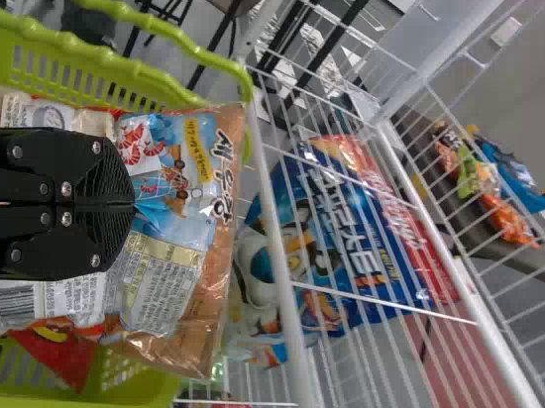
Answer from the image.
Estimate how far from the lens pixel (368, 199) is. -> Looks like 49.1 centimetres.
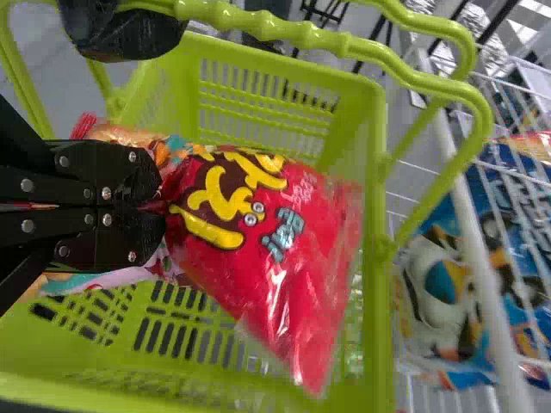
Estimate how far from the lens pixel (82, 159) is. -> Looks like 11.7 centimetres.
